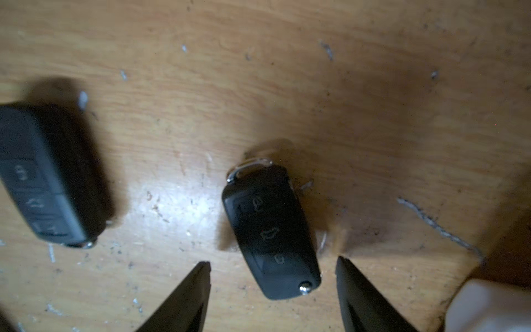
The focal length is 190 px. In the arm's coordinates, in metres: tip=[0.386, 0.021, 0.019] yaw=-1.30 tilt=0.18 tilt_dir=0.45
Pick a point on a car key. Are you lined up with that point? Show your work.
Car key: at (270, 230)
Spot straight below the gripper: (269, 270)
Error right in the image ≈ 0.000 m
Error up in the image ≈ 0.026 m
Image right, in the arm's axes = (cos(yaw), sin(yaw)) = (cos(-1.30), sin(-1.30)) = (0.267, -0.964)
Image up, in the arm's axes = (-sin(yaw), cos(yaw)) = (0.964, 0.267)
Move = error right * image right + error up * image up = 0.000 * (0.267, -0.964) + 0.026 * (0.964, 0.267) = (0.025, 0.007) m
Goal = tip + move = (0.386, 0.021) + (0.025, 0.007) = (0.411, 0.028) m
Distance to move = sqrt(0.025^2 + 0.007^2) = 0.026 m
Lined up (within 0.02 m)? 0.026 >= 0.02, so no
